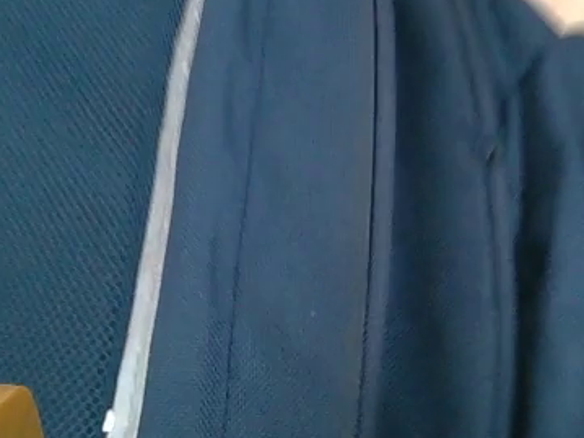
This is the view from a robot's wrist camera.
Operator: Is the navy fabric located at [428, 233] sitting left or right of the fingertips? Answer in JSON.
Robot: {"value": "right"}
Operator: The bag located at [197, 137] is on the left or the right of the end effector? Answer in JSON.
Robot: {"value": "left"}
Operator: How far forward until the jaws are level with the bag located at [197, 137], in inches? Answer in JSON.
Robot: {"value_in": 3.0}
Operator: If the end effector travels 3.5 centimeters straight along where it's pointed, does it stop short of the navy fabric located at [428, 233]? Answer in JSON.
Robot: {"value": true}
